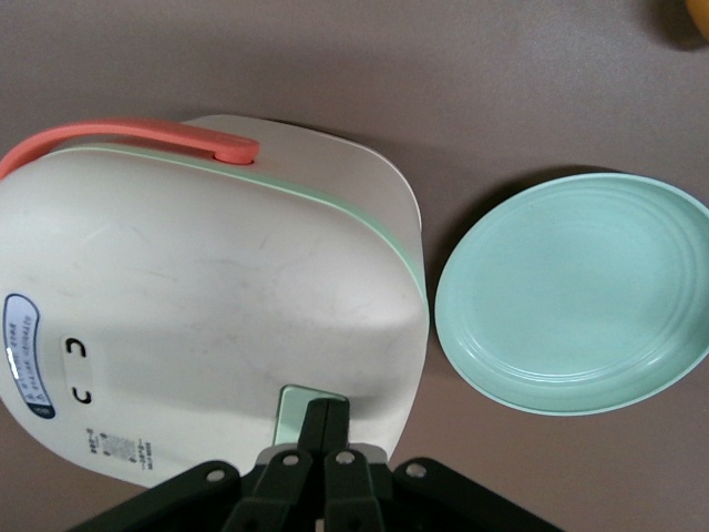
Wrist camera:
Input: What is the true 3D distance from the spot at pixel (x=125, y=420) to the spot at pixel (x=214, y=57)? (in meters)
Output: 0.232 meters
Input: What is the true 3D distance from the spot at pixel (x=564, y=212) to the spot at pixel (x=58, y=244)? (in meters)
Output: 0.279 meters
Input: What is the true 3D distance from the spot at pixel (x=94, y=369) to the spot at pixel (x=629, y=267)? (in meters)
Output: 0.326 meters
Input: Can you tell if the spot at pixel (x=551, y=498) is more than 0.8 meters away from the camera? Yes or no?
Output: no
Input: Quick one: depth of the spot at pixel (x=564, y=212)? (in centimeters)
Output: 28.4 centimeters
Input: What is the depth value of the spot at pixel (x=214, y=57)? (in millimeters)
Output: 284 millimeters
